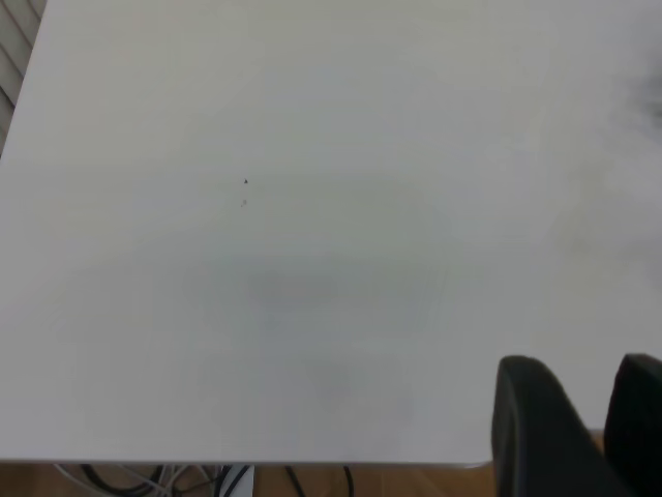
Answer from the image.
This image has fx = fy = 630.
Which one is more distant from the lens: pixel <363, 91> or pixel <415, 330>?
pixel <363, 91>
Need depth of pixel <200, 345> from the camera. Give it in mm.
487 millimetres
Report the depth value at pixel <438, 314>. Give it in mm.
500 millimetres
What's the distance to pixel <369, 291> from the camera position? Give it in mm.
509 millimetres
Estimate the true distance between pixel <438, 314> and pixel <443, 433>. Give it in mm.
92 millimetres
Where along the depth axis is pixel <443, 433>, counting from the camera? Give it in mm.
458 millimetres
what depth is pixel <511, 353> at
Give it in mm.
485 millimetres
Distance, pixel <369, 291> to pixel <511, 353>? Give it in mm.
119 millimetres
